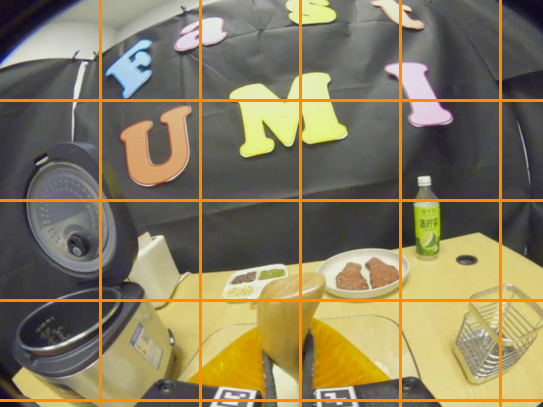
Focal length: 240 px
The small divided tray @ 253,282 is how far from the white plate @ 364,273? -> 27.2 cm.
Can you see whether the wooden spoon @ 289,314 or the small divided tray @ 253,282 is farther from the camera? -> The small divided tray.
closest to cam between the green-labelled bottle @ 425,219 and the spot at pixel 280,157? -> The green-labelled bottle @ 425,219.
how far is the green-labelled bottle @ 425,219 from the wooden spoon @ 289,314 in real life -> 51.7 cm.
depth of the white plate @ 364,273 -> 49.4 cm.
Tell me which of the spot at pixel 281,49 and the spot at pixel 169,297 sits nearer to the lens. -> The spot at pixel 169,297.
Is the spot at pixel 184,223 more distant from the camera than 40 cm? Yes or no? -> Yes.
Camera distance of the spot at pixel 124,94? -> 78.0 cm.
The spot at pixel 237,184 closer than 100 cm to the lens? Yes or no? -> Yes.
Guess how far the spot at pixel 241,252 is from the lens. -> 79.6 cm.
